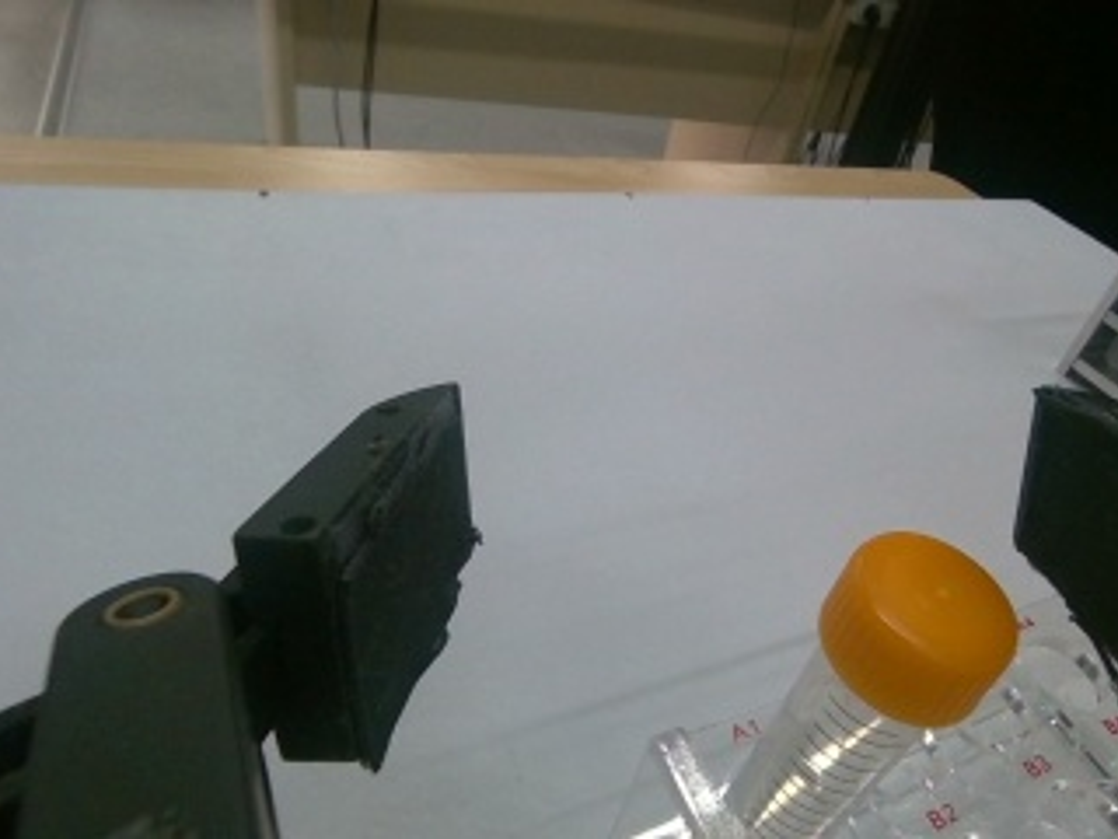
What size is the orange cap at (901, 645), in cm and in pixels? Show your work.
Physical size ≈ 2.2 cm
Endpoints: (860, 697), (969, 561)
Size in the image = √((969 − 860)² + (697 − 561)²) = 174 px
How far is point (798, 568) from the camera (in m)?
0.257
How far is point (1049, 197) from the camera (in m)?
1.331
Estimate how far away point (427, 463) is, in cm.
7.9
